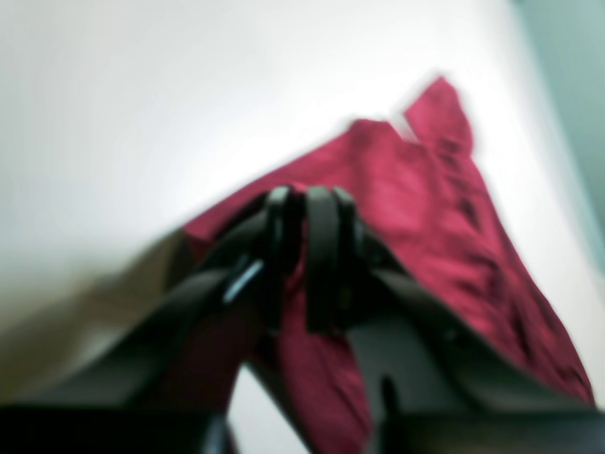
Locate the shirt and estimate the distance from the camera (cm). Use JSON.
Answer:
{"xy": [429, 207], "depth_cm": 28.6}

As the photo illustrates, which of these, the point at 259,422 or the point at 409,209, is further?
the point at 409,209

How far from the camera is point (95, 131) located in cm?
15.9

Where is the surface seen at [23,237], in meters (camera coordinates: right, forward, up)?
(-0.113, 0.138, -0.004)

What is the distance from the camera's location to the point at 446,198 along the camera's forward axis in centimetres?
30.0

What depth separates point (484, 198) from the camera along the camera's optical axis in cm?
36.0

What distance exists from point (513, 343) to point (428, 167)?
21.8 centimetres

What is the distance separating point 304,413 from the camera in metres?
0.200

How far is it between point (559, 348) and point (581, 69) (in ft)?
1.384

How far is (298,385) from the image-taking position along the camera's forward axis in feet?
0.651

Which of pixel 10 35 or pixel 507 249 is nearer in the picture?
pixel 10 35

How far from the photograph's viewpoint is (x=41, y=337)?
135mm

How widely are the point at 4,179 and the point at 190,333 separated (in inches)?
5.19

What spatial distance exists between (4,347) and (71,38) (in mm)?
138

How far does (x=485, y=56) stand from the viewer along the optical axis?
440 millimetres

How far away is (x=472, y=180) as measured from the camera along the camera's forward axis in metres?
0.345

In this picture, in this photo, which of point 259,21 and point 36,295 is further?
point 259,21

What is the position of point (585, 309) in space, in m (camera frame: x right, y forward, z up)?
(0.456, 0.544, -0.133)
